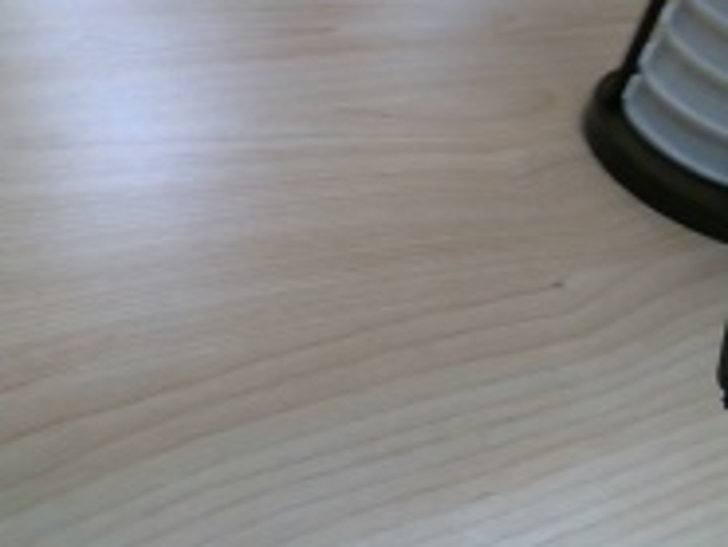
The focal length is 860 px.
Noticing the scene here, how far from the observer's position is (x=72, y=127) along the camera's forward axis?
269mm

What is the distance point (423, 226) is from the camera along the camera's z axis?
275 mm

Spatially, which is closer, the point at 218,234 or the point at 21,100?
the point at 218,234

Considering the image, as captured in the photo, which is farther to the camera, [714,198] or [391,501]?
[714,198]

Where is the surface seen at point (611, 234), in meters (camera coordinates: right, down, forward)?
(0.082, -0.014, 0.295)

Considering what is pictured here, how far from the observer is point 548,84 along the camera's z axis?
36.3cm

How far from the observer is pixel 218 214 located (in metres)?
0.26

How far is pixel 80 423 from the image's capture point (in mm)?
193

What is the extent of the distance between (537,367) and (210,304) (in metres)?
0.09

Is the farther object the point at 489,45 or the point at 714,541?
the point at 489,45

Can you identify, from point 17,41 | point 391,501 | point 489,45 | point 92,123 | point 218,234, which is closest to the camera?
point 391,501

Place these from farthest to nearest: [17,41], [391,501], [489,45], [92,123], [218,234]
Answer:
[489,45], [17,41], [92,123], [218,234], [391,501]

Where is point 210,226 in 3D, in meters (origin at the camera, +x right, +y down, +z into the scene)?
(-0.046, -0.014, 0.251)

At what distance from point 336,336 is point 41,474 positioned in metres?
0.08

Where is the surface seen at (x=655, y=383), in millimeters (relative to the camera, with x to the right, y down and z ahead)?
(80, 30, 248)

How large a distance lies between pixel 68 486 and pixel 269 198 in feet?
0.38

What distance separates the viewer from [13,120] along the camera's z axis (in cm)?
26.5

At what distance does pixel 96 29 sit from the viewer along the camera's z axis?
31.6 cm

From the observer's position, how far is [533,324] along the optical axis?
0.833 feet

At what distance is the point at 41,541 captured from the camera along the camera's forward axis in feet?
0.56

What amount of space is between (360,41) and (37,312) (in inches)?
7.77

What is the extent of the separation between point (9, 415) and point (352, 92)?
185 mm

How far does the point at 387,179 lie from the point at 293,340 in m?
0.08
